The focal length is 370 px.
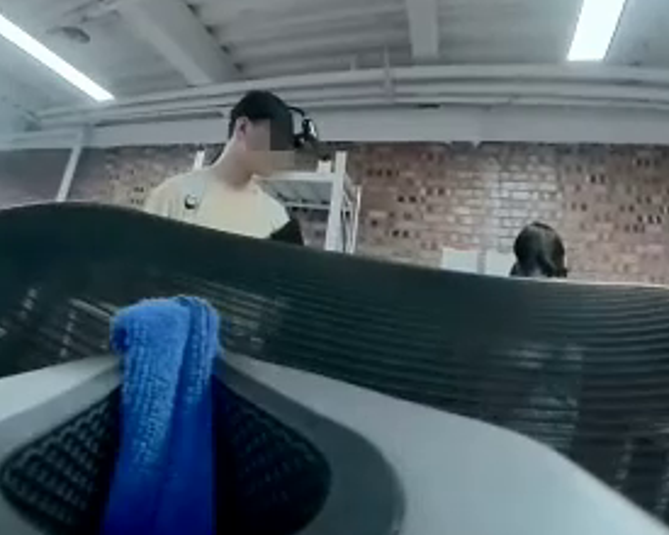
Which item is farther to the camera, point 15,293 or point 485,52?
point 485,52

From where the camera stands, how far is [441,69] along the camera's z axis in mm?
2220

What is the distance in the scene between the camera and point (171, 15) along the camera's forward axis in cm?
190.4

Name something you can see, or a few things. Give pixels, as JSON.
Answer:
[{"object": "folded blue cloth", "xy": [164, 446]}]

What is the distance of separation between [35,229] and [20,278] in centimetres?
2.0

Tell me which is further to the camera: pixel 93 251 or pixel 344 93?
pixel 344 93

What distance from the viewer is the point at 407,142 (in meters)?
2.749

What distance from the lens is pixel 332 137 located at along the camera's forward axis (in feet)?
9.302

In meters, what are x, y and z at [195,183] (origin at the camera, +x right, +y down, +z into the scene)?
(-0.375, -0.228, 0.959)

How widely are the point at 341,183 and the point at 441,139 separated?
38.84 inches

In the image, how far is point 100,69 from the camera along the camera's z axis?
265.6cm

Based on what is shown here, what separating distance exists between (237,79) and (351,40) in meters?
1.069

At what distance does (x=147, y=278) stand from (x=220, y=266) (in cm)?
2.8

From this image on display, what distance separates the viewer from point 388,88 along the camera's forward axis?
2.376 meters

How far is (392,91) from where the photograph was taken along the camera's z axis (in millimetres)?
2425

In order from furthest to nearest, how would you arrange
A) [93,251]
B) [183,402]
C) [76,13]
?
[76,13] → [93,251] → [183,402]

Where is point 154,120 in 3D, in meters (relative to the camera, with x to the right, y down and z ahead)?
(-1.799, -1.516, 3.284)

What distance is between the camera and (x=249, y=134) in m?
0.958
